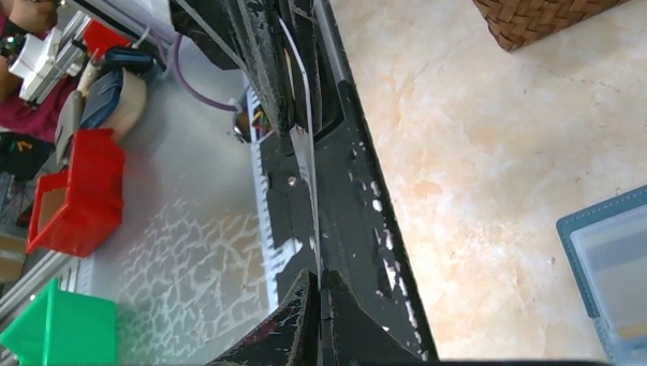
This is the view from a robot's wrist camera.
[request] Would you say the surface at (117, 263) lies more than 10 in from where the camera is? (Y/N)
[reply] Y.
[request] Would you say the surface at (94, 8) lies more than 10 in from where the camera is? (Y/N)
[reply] Y.
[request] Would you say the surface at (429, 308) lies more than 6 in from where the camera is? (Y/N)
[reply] Y.
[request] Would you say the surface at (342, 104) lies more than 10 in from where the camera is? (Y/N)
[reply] Y.
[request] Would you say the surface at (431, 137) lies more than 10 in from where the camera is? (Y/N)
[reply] Y.
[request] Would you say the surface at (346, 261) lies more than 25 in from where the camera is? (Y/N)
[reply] N.
